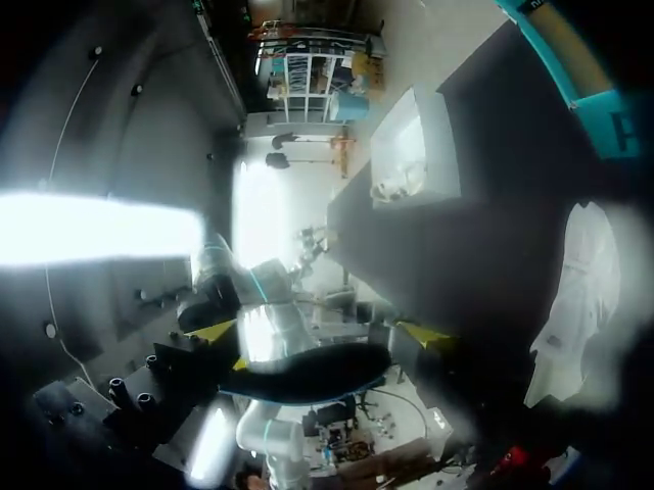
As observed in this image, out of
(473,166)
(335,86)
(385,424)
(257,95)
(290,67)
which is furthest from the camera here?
(257,95)

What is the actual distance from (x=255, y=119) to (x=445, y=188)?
5455mm

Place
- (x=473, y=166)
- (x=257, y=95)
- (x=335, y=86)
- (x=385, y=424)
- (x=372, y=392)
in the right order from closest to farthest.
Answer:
(x=473, y=166), (x=385, y=424), (x=372, y=392), (x=335, y=86), (x=257, y=95)

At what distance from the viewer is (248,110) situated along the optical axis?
461.0cm

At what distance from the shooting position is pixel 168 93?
207.8 cm

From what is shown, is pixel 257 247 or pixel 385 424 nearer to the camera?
pixel 385 424

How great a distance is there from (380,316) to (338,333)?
479mm

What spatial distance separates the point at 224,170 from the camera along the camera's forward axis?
14.972 feet

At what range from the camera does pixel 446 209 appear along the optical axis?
47.6 centimetres

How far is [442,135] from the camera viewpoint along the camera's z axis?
15.55 inches

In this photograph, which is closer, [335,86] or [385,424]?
[385,424]

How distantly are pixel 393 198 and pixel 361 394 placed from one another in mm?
3825

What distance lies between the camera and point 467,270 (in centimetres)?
39.9

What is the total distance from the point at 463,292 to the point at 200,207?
4.76m

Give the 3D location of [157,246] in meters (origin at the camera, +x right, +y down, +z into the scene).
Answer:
(-2.508, -0.022, 2.664)

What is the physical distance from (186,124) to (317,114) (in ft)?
9.97

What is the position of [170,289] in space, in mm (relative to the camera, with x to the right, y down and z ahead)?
(-2546, 706, 2991)

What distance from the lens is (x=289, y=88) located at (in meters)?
3.10

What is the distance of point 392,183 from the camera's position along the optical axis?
591 mm

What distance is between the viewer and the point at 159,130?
7.321 feet

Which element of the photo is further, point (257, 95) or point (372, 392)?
point (257, 95)

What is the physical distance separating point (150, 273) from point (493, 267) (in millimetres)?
3599

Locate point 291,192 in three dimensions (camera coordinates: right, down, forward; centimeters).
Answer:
(-63.0, -124.4, 470.4)
